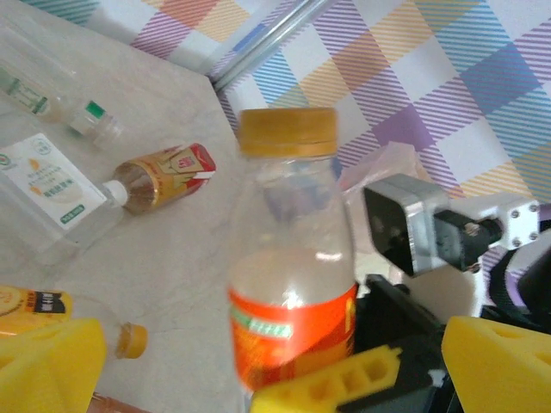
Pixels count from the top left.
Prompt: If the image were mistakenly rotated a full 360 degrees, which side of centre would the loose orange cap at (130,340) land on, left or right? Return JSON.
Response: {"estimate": "left"}

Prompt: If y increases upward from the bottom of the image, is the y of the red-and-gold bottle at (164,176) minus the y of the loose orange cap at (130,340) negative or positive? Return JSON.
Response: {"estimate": "positive"}

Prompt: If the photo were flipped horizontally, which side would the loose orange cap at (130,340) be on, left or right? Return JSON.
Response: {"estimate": "right"}

